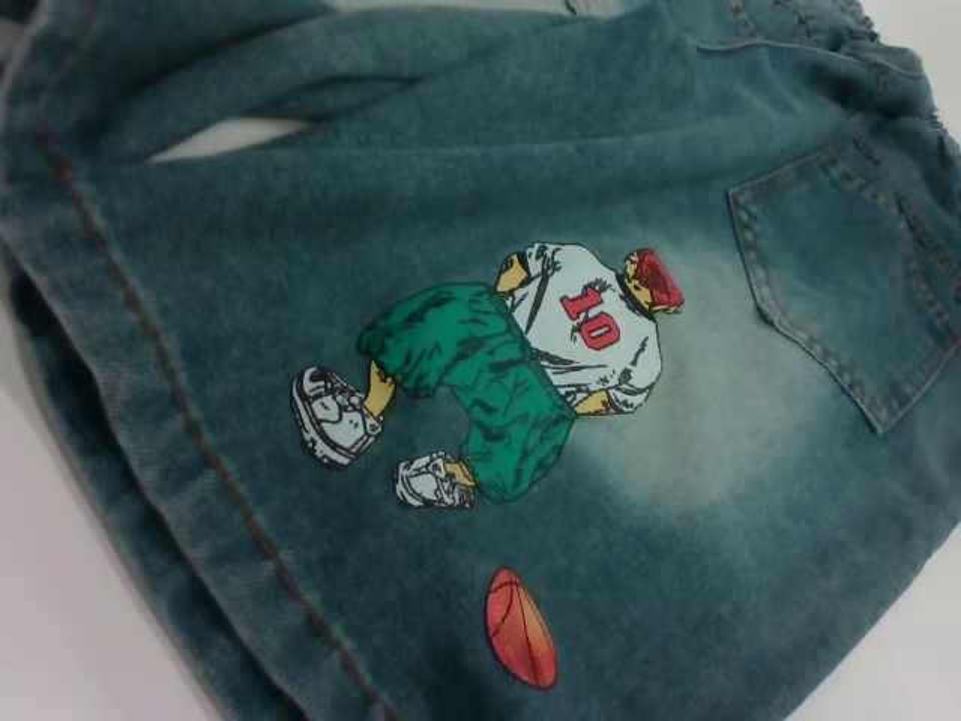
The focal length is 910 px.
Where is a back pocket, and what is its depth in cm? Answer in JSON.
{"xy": [826, 241], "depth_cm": 40.9}
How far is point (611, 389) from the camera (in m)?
0.280
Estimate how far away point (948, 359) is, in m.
0.428
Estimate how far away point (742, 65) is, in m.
0.400
